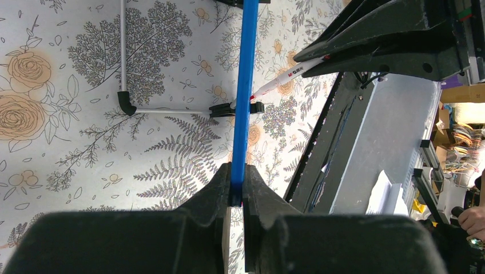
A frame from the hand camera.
- Which direction, left or right, aligns the end effector with the white marker seen at (x=302, y=67)?
- right
